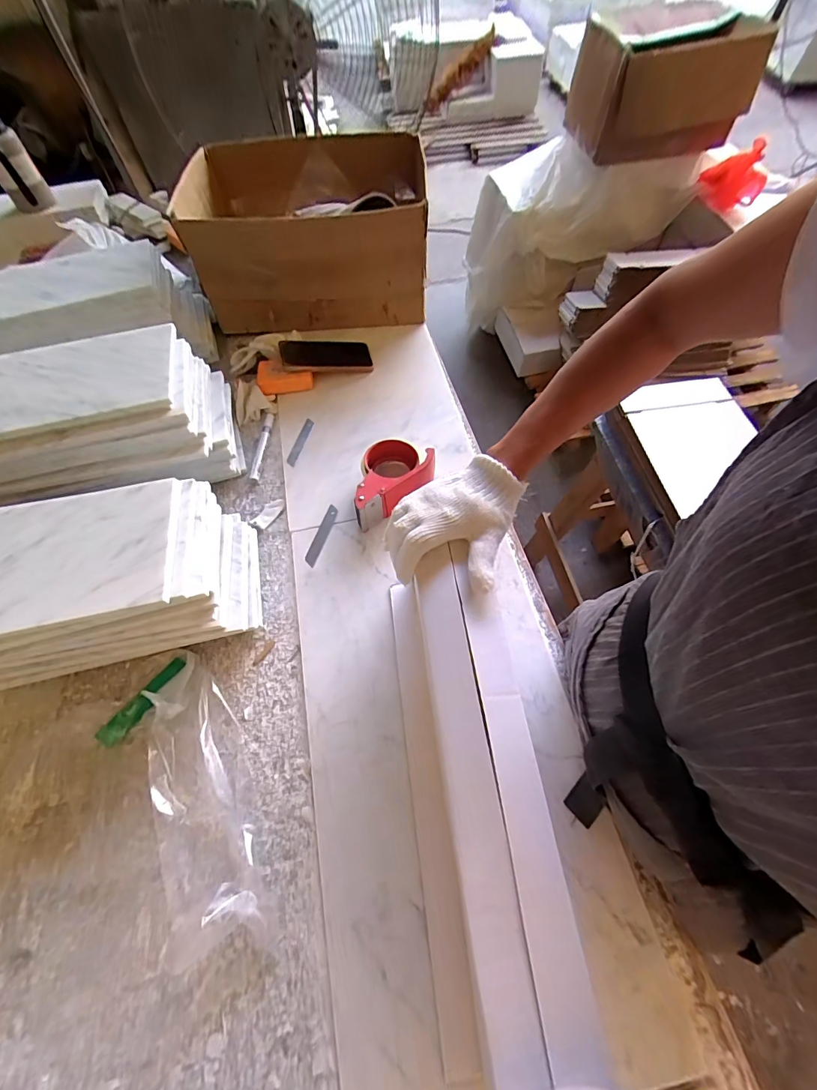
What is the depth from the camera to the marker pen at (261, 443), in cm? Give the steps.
Edge pixels: (270, 412), (253, 482)
Physical size across the line of sight ≈ 11.7 cm
Size in pixels = √((270 - 253)² + (482 - 412)²) = 72 px
Focal length ≈ 430 px
Distance from the camera = focal length · physical size / size in pixels = 430 · 11.7 / 72 = 69.9 cm
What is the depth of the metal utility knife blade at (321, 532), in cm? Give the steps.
Edge pixels: (335, 506), (308, 565)
Physical size across the line of sight ≈ 9.2 cm
Size in pixels = √((335 - 308)² + (565 - 506)²) = 65 px
Distance from the camera = focal length · physical size / size in pixels = 430 · 9.2 / 65 = 60.9 cm
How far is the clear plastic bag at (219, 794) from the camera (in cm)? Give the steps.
Edge pixels: (187, 653), (217, 948)
Physical size across the line of sight ≈ 31.6 cm
Size in pixels = √((217 - 187)² + (948 - 653)²) = 297 px
Distance from the camera = focal length · physical size / size in pixels = 430 · 31.6 / 297 = 45.8 cm
